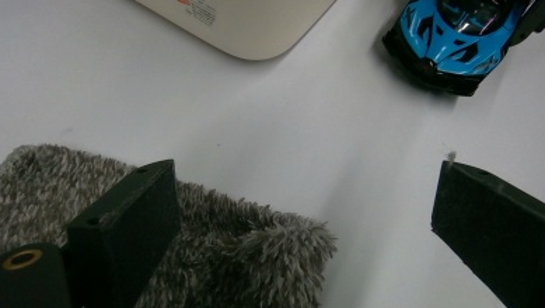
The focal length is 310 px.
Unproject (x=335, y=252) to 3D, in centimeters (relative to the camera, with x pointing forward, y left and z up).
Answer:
(15.3, -3.2, -5.0)

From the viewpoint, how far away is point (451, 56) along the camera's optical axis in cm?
18.3

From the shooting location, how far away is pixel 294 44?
209mm

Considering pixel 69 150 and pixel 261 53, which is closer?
pixel 69 150

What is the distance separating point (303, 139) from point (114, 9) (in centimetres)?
15.8

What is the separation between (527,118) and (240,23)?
200 millimetres

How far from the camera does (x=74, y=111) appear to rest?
17.4 cm

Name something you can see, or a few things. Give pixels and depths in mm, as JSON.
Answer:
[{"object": "grey fuzzy cloth", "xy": [213, 259], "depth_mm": 127}]

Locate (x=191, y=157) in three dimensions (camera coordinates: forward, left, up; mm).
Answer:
(168, 45, -2)

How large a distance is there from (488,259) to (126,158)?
6.37 inches

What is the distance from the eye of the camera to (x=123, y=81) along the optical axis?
0.185m

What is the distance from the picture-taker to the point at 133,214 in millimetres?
71

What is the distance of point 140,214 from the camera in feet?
0.243

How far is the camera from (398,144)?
183 millimetres

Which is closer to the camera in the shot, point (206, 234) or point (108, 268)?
point (108, 268)

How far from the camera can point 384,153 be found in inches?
7.08

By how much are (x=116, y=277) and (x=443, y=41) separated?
20.6 cm

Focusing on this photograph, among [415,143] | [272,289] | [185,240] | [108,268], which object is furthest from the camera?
[415,143]
